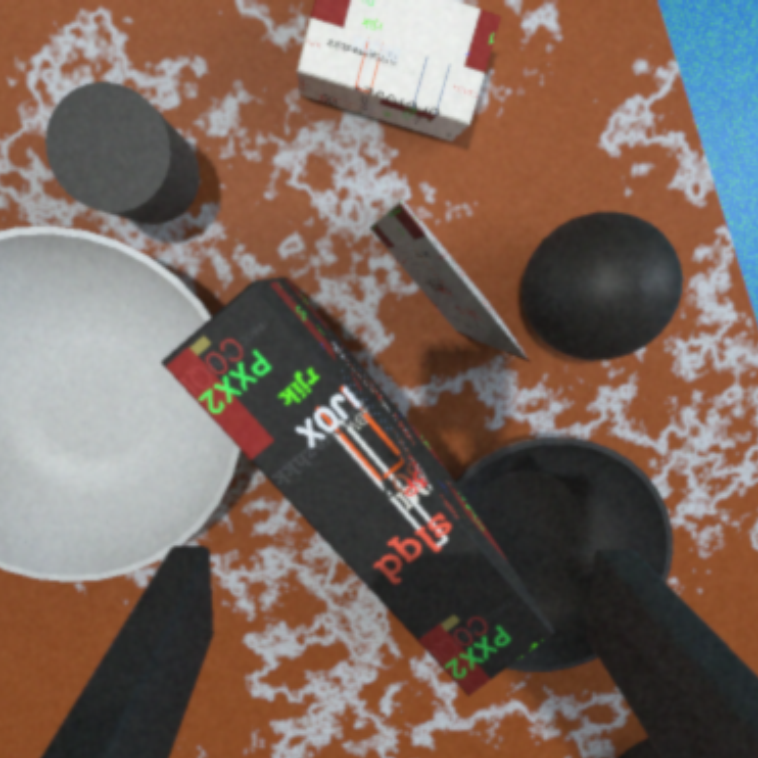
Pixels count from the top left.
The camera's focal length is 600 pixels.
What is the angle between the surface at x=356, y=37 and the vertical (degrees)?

90

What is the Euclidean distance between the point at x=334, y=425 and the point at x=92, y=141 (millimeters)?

163

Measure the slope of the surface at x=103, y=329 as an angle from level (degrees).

3

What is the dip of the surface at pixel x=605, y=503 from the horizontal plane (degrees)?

46

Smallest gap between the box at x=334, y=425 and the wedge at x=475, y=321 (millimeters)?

47

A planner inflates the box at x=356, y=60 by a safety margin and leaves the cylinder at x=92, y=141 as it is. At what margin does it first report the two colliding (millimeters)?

57

